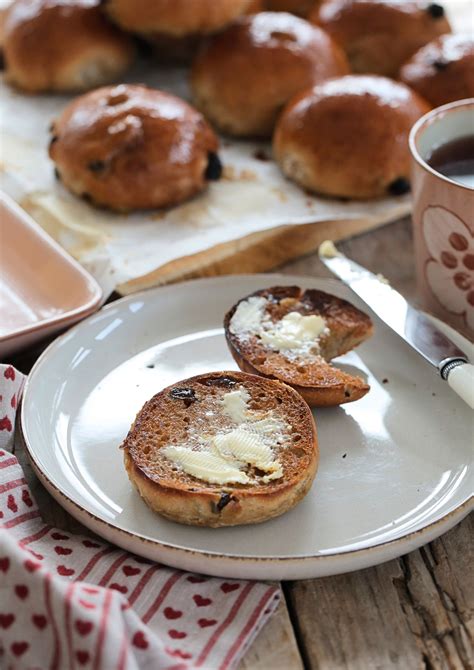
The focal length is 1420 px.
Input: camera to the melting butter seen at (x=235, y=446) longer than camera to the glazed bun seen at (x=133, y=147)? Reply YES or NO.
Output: NO
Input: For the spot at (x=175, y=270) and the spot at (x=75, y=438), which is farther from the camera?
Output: The spot at (x=175, y=270)
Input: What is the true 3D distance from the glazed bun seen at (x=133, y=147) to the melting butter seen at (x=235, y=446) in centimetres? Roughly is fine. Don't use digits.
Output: Thirty centimetres
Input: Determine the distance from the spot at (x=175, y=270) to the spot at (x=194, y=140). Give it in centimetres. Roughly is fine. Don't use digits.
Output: Ten centimetres
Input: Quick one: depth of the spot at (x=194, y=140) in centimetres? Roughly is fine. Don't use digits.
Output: Eighty-six centimetres
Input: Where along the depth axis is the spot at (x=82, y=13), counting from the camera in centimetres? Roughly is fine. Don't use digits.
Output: Ninety-six centimetres
